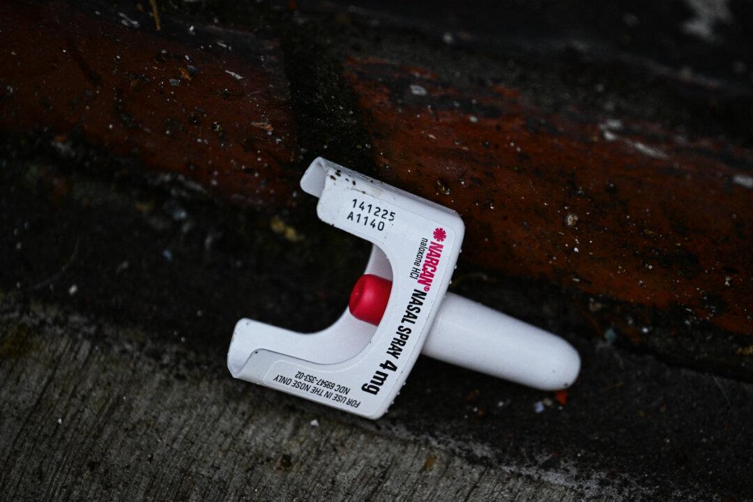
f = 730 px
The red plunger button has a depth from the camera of 144 mm.
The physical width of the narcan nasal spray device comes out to 44 mm.
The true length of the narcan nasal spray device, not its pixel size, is 66 mm.
